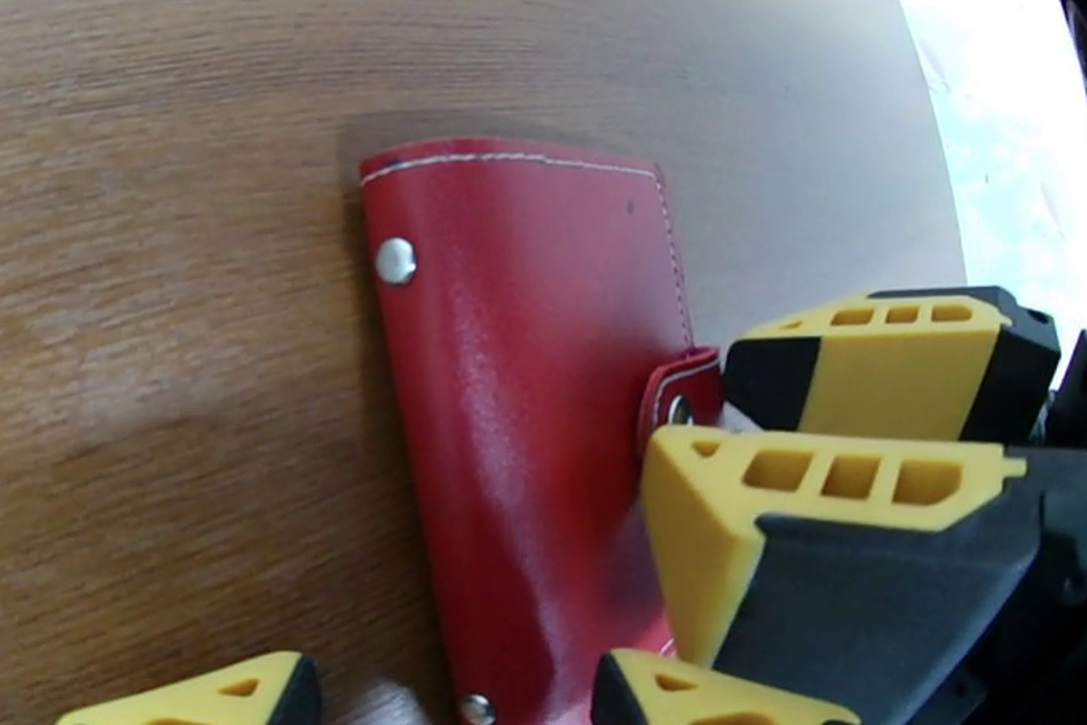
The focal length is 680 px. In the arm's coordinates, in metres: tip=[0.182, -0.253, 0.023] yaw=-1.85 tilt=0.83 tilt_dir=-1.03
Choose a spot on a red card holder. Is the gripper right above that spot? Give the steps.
Red card holder: pixel (528, 271)
Spot straight below the gripper: (410, 636)
Gap right in the picture ~ 0.009 m
Gap up in the picture ~ 0.059 m
Picture right, in the arm's axes = (cos(yaw), sin(yaw)) = (cos(-1.85), sin(-1.85)) = (-0.276, -0.961)
Picture up, in the arm's axes = (-sin(yaw), cos(yaw)) = (0.961, -0.276)
Move = gap right * picture right + gap up * picture up = 0.009 * (-0.276, -0.961) + 0.059 * (0.961, -0.276) = (0.054, -0.025) m
New position = tip + move = (0.182, -0.253) + (0.054, -0.025) = (0.236, -0.278) m
Distance to move = sqrt(0.054**2 + (-0.025)**2) = 0.060 m
Lined up (within 0.02 m)? 0.060 >= 0.02, so no
